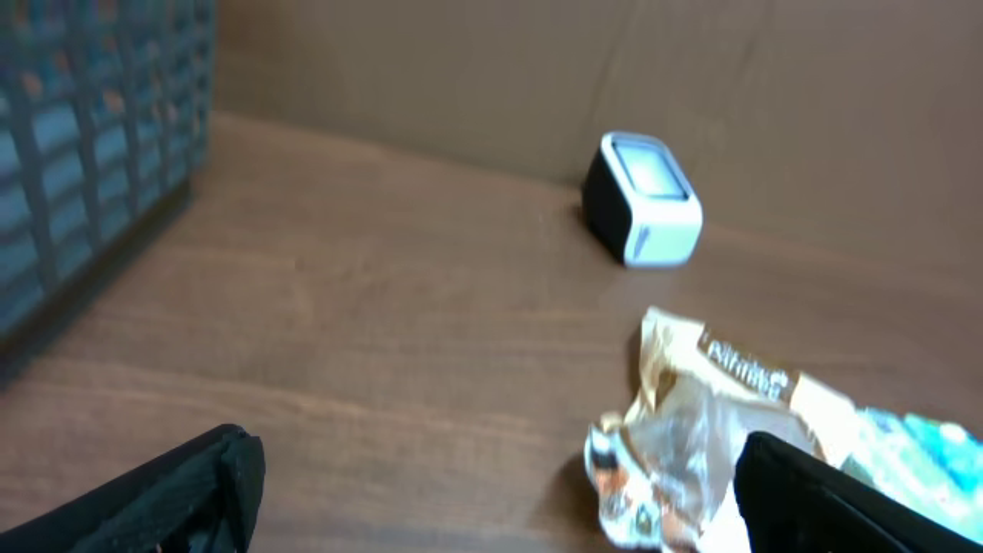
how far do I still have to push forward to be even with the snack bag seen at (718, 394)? About 6.6 in.
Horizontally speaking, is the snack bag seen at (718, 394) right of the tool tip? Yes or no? Yes.
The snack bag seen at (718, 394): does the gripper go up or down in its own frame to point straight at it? Down.
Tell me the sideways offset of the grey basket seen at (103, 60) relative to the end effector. Left by 7.1 in.
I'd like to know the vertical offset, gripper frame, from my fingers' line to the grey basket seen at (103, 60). Up by 2.4 in.
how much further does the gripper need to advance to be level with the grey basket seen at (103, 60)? About 7.0 in.
